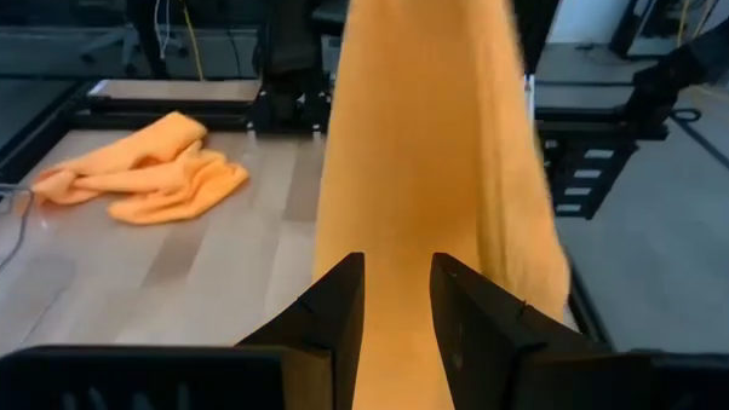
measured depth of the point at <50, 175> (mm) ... 521
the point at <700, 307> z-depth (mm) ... 1222
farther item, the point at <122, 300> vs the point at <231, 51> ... point at <231, 51>
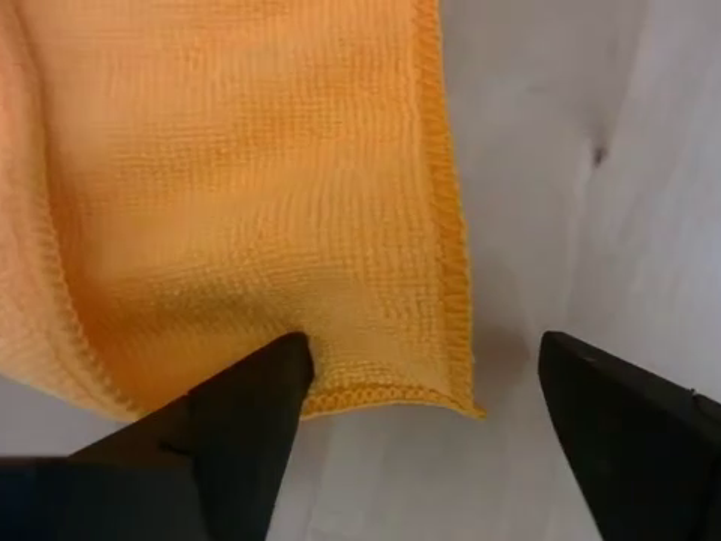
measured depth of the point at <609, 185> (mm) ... 112
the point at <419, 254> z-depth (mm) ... 99
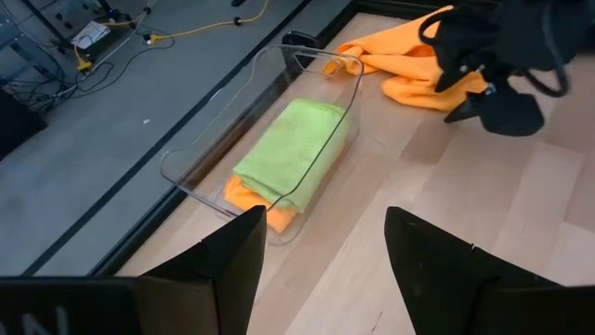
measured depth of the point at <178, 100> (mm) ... 2045
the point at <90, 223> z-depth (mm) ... 1626
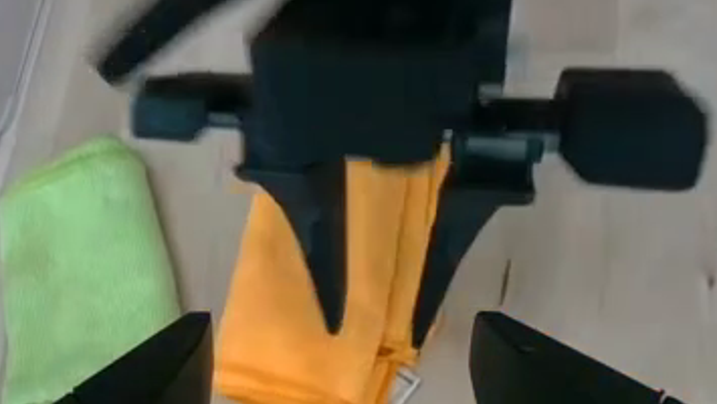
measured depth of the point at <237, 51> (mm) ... 403
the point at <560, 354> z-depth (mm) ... 91
